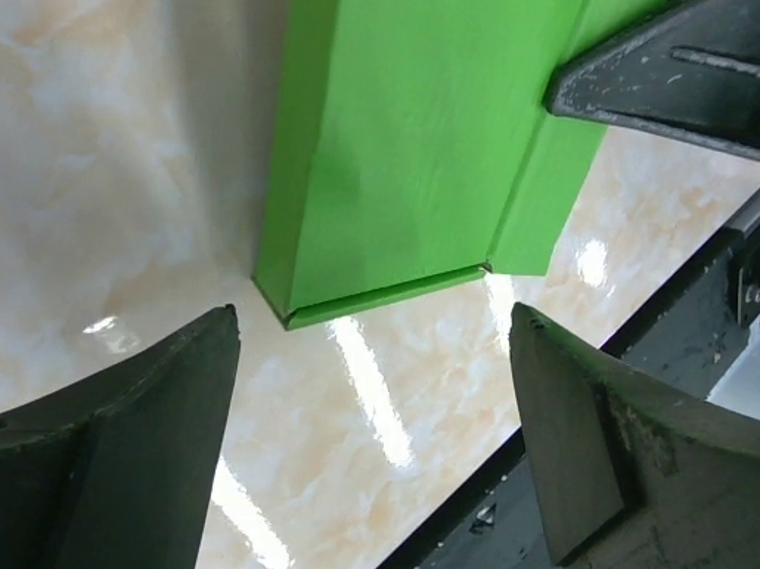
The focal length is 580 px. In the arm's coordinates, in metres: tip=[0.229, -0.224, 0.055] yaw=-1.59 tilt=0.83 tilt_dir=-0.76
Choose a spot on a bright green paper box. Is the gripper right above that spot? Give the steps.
Bright green paper box: pixel (424, 171)
Going straight down, the gripper lands at: (332, 299)
Gap right in the image ≈ 0.023 m
Gap up in the image ≈ 0.036 m
Image right, in the arm's axes = (cos(yaw), sin(yaw)) = (cos(-1.59), sin(-1.59)) = (-0.019, -1.000)
Image up, in the arm's axes = (-sin(yaw), cos(yaw)) = (1.000, -0.019)
Move = gap right · image right + gap up · image up = 0.023 · (-0.019, -1.000) + 0.036 · (1.000, -0.019) = (0.036, -0.024) m
Target = tip + move = (0.229, -0.224) + (0.036, -0.024) = (0.265, -0.248) m
Length of the move = √(0.036² + (-0.024)²) = 0.043 m
Lined up (within 0.02 m)? 0.043 ≥ 0.02, so no
